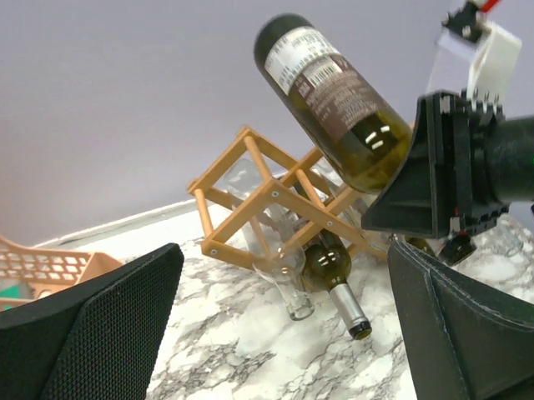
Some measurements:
[request] Must the jaws be moved left so they line up with the marble at [240, 354]?
A: No
B: Yes
[reply] B: Yes
[request] Relative to my fingertips, how far to the side is the wine bottle at [329, 264]?
A: 1.8 inches to the left
B: 1.8 inches to the right
[reply] B: 1.8 inches to the right
[request] Is the wine bottle at [329, 264] beyond where the jaws end up after a 10 inches advance along their pointing direction?
A: Yes
B: No
[reply] B: No
